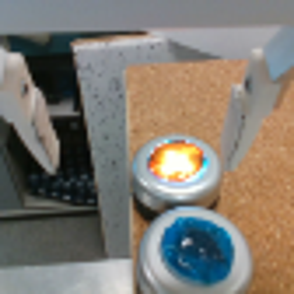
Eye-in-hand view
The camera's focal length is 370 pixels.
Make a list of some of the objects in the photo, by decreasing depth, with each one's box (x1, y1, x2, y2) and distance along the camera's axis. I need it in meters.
1. black keyboard: [28, 119, 98, 206]; 1.849 m
2. gray speckled panel: [74, 35, 200, 259]; 1.069 m
3. silver round button: [133, 133, 220, 214]; 0.258 m
4. silver round button: [136, 206, 252, 294]; 0.209 m

